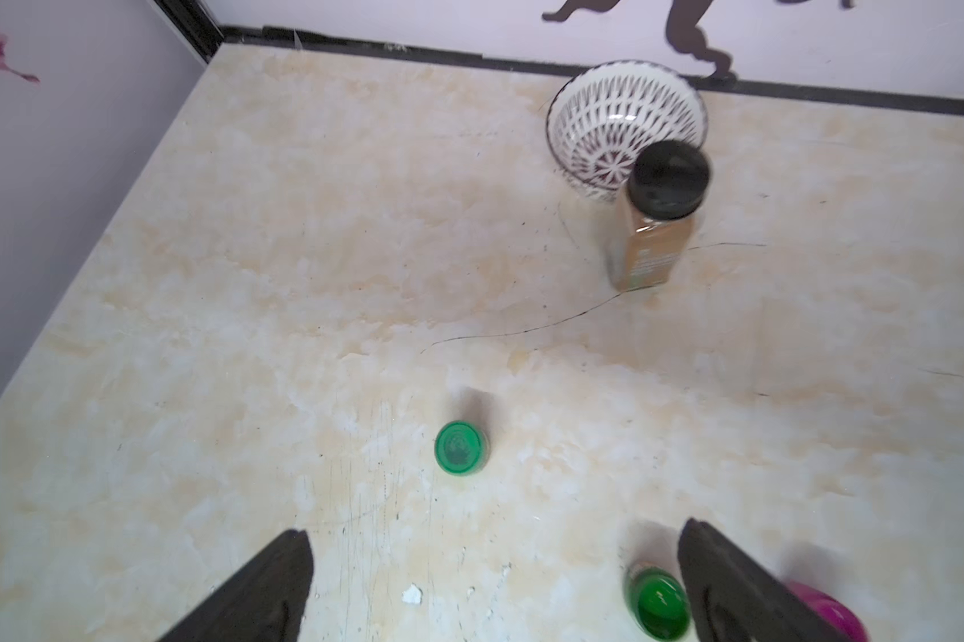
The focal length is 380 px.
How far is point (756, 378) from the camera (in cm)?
27.2
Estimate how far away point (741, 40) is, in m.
0.353
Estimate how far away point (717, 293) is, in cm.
29.5
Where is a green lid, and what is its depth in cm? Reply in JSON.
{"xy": [459, 443], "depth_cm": 25.5}
